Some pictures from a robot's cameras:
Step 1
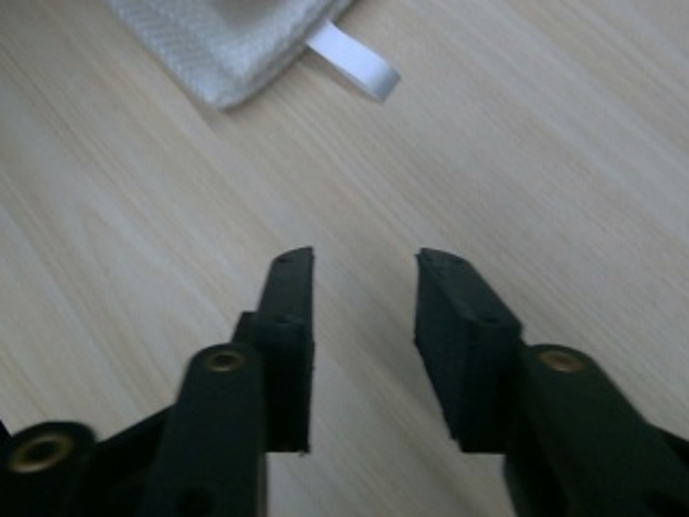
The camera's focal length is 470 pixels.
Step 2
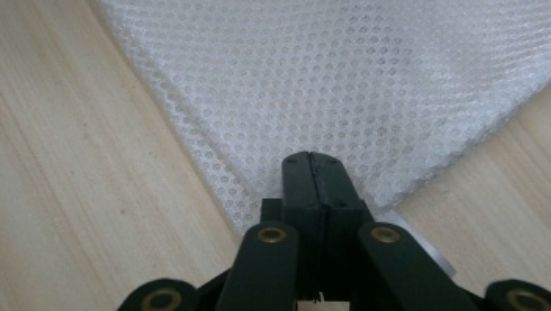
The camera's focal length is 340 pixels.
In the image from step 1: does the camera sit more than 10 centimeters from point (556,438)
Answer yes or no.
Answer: no
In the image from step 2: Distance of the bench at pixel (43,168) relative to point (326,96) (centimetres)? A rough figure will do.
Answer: ~10 centimeters
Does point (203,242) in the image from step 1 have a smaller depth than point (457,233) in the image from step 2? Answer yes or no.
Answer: no
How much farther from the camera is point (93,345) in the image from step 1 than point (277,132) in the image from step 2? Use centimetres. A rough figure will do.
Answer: 4 centimeters
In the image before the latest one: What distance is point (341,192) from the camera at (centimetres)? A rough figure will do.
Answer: ~15 centimeters
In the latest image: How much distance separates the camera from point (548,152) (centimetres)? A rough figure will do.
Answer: ~11 centimeters
